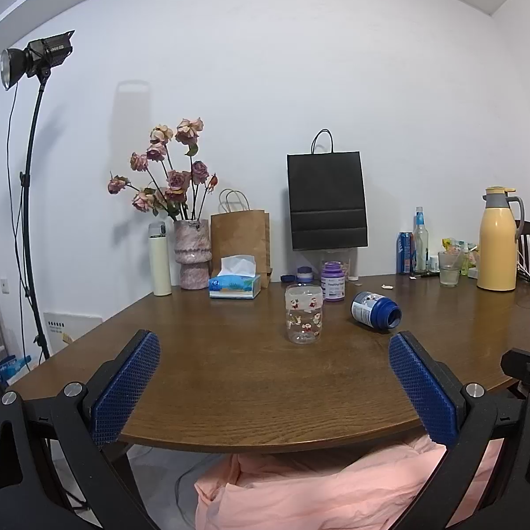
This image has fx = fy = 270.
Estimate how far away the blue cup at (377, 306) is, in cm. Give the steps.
Actual size ≈ 6.3 cm
Endpoints: (370, 328), (382, 295)
Size in the image = √((382 − 370)² + (328 − 295)²) = 35 px
Distance = focal length × actual size ÷ size in the image = 270 × 6.3 ÷ 35 = 48.6 cm
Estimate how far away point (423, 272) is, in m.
0.94
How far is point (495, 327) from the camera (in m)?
0.38
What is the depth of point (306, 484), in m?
0.20
